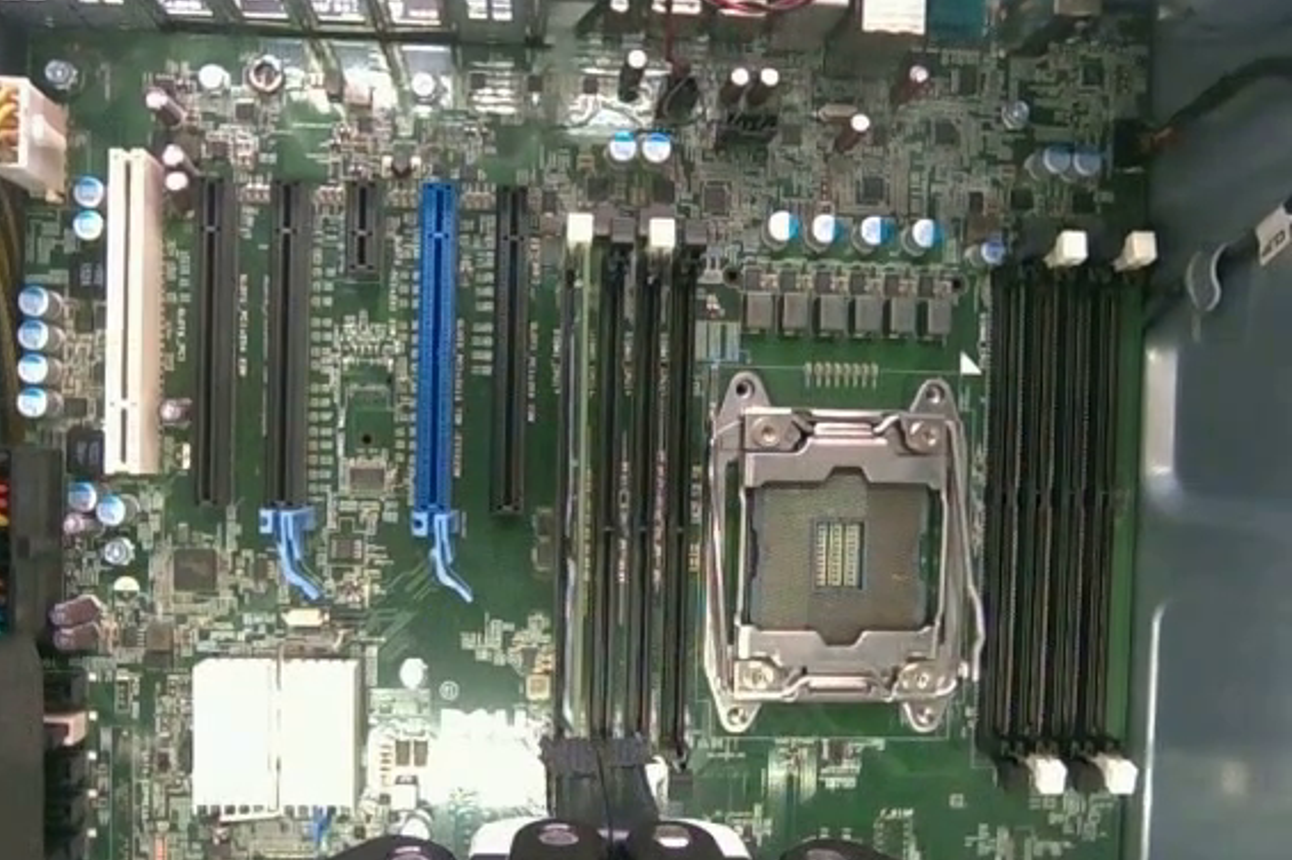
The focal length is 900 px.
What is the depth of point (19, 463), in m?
0.232
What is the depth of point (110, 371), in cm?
23.9
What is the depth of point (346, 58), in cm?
25.4
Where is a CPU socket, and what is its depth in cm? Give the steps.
Pixel: (838, 527)
Opposite edges: (843, 410), (843, 701)
Span in the image = 701 − 410 = 291 px
True span ≈ 8.4 cm
Depth = focal length × true span / span in the image = 900 × 8.4 / 291 = 26.0 cm
